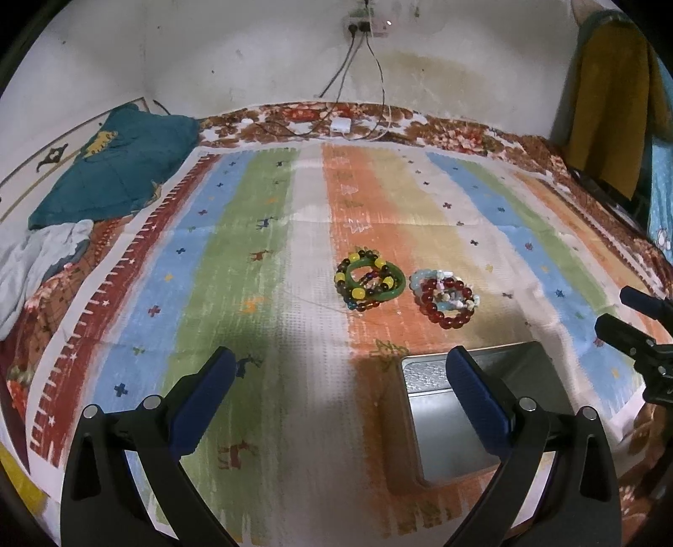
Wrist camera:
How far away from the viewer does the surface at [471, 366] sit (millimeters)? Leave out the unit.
90
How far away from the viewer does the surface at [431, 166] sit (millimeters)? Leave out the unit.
628
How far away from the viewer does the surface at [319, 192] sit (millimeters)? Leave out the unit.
473
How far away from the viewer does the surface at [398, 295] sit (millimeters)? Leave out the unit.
294
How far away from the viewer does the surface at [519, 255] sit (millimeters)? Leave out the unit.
374
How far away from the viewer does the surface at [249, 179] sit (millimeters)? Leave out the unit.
513
